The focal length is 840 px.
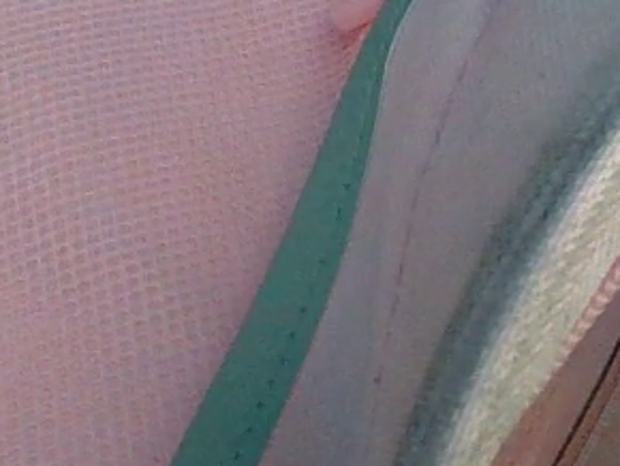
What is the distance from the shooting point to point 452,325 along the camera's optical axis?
0.075 metres

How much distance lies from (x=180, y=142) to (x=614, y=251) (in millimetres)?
101

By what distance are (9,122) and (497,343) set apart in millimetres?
109

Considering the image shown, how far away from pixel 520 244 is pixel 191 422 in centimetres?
9.2

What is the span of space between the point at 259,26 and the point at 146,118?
0.105 feet

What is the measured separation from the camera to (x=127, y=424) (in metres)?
0.145

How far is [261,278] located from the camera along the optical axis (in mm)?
158

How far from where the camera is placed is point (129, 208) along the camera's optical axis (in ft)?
0.506

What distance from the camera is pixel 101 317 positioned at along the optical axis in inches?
5.83

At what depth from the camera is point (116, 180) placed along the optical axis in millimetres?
155

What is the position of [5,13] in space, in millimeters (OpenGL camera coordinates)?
(-54, 38, -155)

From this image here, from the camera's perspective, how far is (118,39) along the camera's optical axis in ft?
0.533

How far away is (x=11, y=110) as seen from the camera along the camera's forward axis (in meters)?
0.151

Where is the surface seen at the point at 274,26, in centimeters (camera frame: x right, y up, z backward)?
(-0.7, 4.1, -17.5)

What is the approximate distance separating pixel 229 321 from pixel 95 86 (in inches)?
1.95

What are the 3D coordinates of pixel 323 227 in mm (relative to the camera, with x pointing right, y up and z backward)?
(3, 1, -159)

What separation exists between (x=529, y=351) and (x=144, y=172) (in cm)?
10.1

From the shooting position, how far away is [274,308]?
0.154 meters
